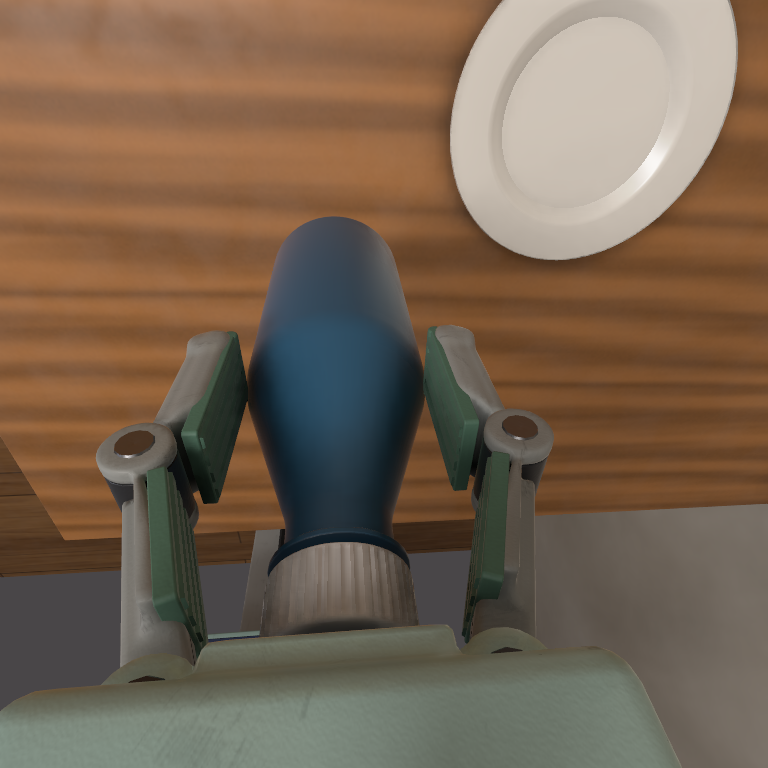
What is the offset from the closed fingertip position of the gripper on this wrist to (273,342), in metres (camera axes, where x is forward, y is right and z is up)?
(0.004, -0.019, 0.013)

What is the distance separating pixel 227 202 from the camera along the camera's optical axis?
1.284ft

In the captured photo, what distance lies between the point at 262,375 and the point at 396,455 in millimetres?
47

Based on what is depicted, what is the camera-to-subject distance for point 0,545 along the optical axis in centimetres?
203.6

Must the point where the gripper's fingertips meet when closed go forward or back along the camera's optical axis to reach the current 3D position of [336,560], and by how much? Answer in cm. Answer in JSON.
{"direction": "back", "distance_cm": 4.5}

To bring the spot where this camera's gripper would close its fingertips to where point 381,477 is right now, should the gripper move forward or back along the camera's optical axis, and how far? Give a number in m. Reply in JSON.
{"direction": "back", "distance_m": 0.020}

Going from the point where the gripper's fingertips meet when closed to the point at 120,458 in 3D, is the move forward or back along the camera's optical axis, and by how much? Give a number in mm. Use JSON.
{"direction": "back", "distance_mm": 42}

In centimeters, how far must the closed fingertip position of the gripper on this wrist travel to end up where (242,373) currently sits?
2.9

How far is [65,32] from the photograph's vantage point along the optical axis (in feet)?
1.043

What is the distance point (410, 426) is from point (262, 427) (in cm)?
4.2

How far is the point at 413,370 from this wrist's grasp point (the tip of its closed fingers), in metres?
0.025

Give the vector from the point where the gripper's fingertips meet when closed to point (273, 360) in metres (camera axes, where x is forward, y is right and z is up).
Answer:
(0.000, -0.018, 0.007)

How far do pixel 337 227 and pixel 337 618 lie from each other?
0.161 m

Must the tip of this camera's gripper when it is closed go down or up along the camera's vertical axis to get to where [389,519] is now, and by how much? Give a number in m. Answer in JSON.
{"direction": "down", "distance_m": 0.032}

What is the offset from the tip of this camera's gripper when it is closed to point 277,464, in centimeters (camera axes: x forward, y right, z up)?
(-1.5, -1.4, -2.0)

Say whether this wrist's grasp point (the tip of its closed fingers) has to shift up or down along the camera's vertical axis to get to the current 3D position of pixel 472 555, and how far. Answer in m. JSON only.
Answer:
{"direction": "down", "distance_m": 0.035}

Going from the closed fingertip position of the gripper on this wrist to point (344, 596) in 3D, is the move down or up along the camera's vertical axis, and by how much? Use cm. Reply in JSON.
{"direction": "down", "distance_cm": 3.8}

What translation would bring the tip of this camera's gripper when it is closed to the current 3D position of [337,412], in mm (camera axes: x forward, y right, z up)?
(-16, 2, -7)

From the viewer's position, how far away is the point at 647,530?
1.131 meters

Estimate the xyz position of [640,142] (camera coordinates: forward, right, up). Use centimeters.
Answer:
(38.5, 21.1, 19.9)
